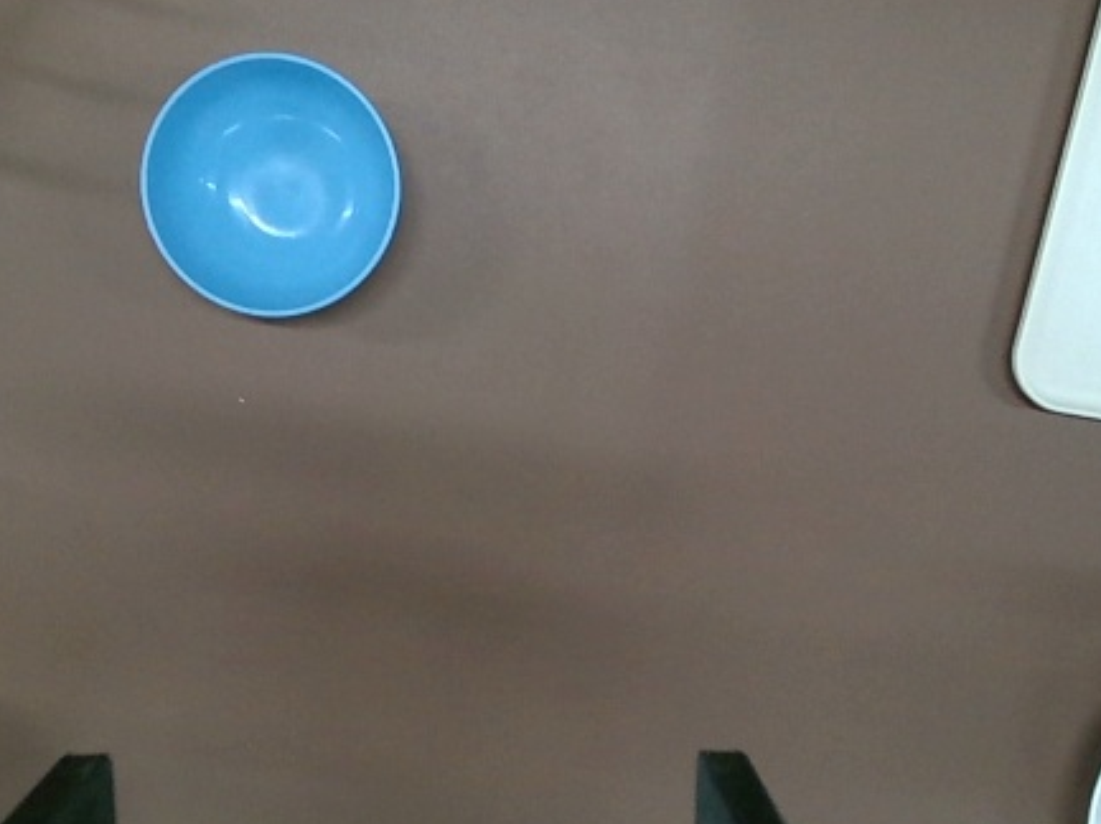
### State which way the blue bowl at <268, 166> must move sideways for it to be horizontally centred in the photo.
Right.

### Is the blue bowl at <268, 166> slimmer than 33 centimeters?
Yep.

